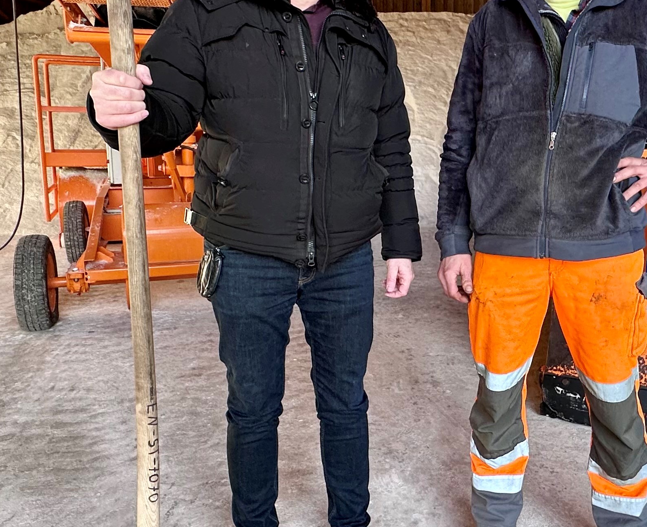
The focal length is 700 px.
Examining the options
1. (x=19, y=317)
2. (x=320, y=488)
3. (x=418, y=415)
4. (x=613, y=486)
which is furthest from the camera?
(x=19, y=317)

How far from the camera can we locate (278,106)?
1.82m

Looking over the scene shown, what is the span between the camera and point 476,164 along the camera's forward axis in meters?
1.93

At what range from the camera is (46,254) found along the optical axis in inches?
177

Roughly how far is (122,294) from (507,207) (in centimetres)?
397

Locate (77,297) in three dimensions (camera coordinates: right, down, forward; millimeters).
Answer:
(-1589, 218, 5327)

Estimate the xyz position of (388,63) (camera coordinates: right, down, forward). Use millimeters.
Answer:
(198, -579, 2002)

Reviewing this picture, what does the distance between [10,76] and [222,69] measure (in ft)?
33.0

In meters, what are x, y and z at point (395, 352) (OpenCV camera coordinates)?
(0.42, 0.49, 3.89)

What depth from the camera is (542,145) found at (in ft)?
5.83

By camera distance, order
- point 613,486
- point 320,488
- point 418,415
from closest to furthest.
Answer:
point 613,486
point 320,488
point 418,415

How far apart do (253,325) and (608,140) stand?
1058 millimetres

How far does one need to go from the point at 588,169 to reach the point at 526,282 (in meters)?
0.36

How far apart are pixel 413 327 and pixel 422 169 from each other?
186 inches

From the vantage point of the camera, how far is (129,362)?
12.9ft

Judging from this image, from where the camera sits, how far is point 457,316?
4.46 meters

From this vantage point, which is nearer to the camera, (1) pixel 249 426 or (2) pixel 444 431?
(1) pixel 249 426

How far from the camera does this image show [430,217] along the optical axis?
7.69 metres

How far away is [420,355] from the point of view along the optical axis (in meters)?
3.83

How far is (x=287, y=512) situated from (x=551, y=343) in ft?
4.03

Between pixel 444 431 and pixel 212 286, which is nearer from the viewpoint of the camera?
pixel 212 286

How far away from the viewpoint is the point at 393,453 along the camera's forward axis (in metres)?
2.85
